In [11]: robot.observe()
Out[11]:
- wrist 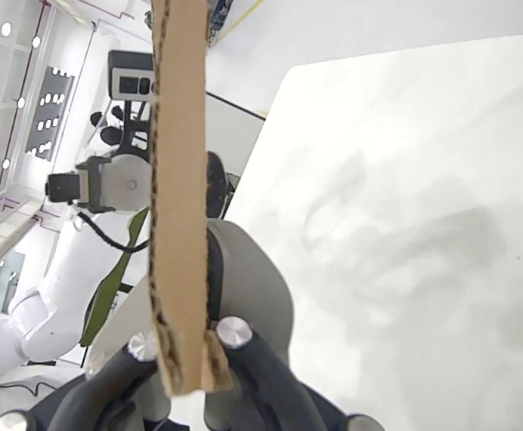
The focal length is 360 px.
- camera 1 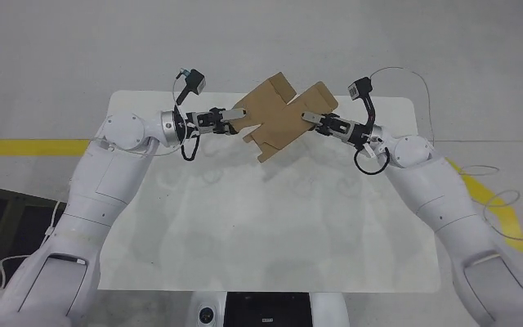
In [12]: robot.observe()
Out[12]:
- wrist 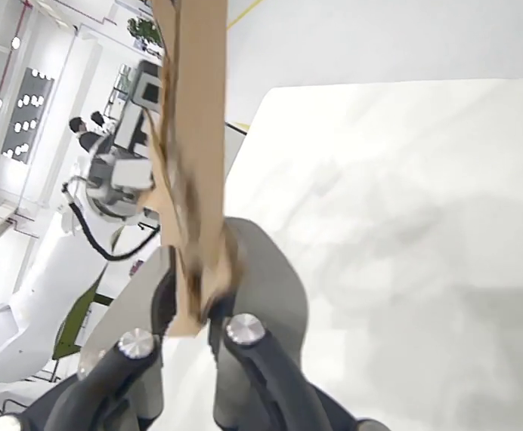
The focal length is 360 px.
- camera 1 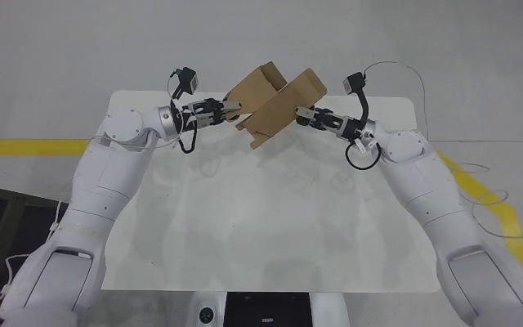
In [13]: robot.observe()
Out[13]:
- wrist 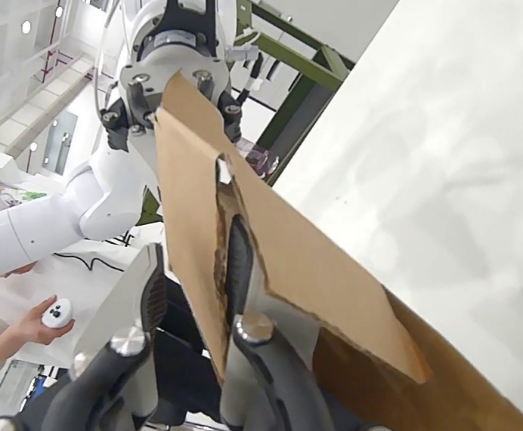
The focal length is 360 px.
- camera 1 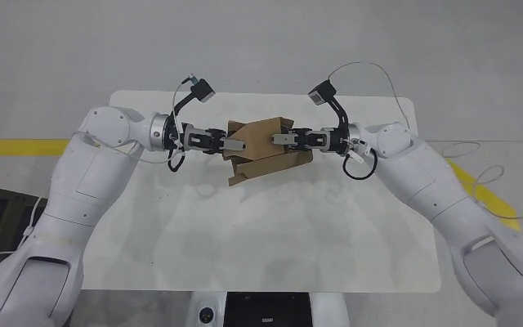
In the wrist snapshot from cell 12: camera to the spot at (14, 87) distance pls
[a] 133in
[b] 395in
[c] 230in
[c]
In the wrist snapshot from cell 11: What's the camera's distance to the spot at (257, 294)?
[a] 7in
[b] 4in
[b]
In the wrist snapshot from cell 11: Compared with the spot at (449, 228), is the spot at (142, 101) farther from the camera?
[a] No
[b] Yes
[b]
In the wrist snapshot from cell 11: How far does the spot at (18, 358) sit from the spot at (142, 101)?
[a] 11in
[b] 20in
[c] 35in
[b]
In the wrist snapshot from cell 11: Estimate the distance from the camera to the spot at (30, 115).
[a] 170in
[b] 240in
[b]
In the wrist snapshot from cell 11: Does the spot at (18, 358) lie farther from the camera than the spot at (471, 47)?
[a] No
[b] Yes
[b]
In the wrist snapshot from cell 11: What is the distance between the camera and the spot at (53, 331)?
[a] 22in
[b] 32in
[a]
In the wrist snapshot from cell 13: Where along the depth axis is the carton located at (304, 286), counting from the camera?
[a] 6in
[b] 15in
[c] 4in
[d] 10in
[c]
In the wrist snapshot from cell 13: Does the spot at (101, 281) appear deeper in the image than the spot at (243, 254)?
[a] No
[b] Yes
[b]
